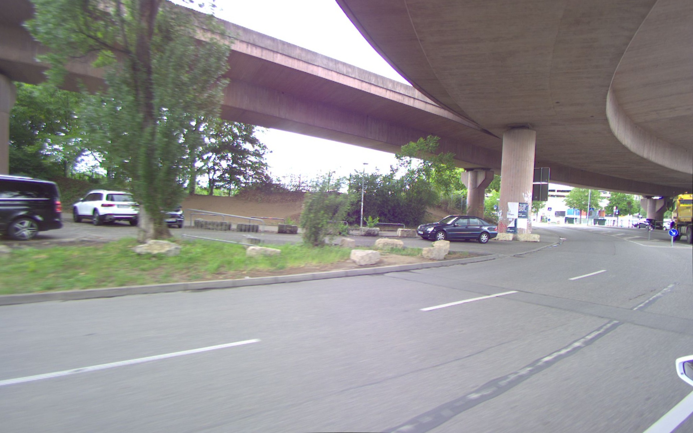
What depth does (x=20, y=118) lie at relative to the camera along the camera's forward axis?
29.0 m

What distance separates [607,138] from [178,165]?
89.9 ft

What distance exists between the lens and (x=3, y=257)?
7.88m

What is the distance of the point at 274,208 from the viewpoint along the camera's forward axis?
88.6 ft

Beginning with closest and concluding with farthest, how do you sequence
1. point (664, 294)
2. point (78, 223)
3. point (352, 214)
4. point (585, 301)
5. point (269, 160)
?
point (585, 301), point (664, 294), point (78, 223), point (352, 214), point (269, 160)

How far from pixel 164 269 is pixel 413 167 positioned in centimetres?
1944

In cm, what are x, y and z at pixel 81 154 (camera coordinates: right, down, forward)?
(-705, -163, 938)

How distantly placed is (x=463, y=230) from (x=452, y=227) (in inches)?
33.6

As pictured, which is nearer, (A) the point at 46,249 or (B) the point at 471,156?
(A) the point at 46,249

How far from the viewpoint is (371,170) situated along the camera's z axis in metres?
24.4

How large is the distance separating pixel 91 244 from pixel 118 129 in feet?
11.1

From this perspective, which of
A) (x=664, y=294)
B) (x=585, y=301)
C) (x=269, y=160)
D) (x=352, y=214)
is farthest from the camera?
(x=269, y=160)

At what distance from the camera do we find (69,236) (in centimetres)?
1163

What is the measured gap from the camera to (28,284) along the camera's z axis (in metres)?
6.50

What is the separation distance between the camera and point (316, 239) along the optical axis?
41.6 feet

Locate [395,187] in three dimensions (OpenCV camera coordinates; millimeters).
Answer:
(3337, -2215, 25625)

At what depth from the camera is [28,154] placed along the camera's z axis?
1133 inches

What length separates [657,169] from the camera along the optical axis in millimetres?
33785

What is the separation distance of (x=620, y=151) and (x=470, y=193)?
53.5 ft

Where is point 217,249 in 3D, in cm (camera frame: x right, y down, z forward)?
(-391, 87, 1059)

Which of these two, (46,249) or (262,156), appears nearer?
(46,249)

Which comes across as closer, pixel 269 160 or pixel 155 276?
pixel 155 276

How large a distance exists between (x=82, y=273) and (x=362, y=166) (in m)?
18.7
